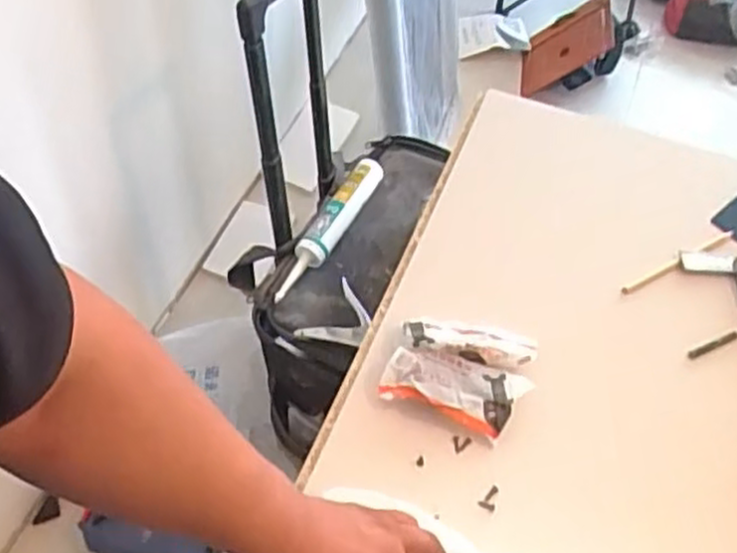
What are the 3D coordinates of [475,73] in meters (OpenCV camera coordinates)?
(0.337, -0.639, 2.387)

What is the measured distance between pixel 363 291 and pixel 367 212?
146mm

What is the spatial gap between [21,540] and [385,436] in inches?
37.61

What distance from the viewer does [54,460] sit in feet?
1.282

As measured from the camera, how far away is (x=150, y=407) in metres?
0.400

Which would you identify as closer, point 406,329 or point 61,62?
point 406,329

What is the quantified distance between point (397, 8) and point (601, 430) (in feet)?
3.631

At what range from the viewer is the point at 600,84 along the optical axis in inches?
104.13

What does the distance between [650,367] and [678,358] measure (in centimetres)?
3.8

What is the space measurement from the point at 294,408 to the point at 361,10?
5.431 feet

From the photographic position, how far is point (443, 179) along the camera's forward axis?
93.3cm

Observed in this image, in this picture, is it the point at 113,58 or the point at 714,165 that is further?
the point at 113,58

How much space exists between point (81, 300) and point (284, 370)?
0.853 metres

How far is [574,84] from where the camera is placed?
2.316 m

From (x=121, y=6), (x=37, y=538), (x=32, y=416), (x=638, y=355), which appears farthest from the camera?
(x=37, y=538)

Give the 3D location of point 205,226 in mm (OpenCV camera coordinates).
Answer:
(-378, -116, 1748)

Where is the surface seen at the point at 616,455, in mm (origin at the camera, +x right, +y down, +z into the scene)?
(226, 163, 725)

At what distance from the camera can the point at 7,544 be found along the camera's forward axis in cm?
135.7

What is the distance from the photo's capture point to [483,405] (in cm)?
73.0

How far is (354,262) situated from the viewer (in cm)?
128.7

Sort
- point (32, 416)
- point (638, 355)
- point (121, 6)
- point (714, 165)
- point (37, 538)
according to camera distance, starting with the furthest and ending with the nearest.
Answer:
1. point (37, 538)
2. point (121, 6)
3. point (714, 165)
4. point (638, 355)
5. point (32, 416)

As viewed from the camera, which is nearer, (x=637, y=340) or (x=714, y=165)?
(x=637, y=340)

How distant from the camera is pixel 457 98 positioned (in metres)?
2.183
